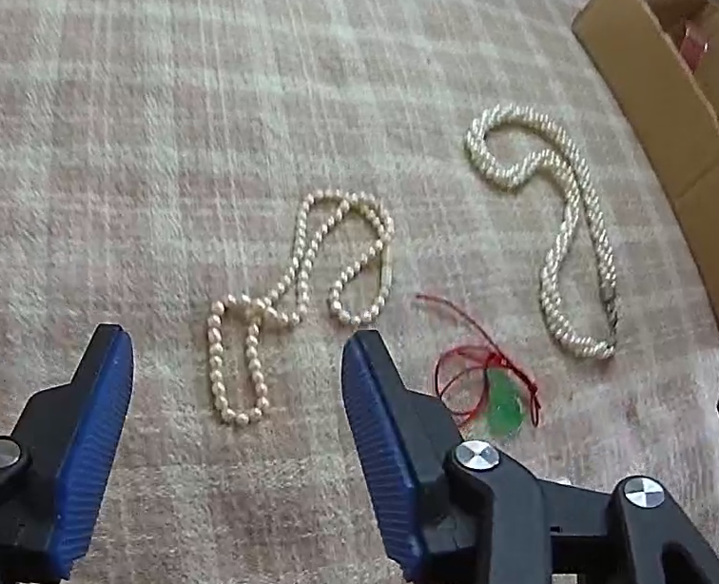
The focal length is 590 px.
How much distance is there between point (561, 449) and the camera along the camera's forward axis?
0.797 feet

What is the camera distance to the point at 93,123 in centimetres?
20.0

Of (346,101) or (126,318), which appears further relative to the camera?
(346,101)

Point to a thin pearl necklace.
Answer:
(297,298)

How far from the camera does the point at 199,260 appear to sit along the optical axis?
20.2 centimetres

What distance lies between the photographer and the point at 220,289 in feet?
0.661

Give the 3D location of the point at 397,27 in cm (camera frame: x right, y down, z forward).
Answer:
(2.5, -14.1, 29.5)

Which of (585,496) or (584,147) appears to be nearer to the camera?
(585,496)

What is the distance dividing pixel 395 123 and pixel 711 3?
0.376m

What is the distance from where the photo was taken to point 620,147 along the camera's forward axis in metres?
0.344

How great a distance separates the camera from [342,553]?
0.190 metres

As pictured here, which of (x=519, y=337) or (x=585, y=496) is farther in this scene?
(x=519, y=337)

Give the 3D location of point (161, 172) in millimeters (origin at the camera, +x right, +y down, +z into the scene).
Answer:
(-74, -44, 207)

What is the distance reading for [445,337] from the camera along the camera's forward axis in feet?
0.775

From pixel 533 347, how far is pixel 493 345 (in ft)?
0.082

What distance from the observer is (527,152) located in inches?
11.91

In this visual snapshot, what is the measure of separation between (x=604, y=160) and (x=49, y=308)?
12.08 inches

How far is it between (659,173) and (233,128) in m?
0.282
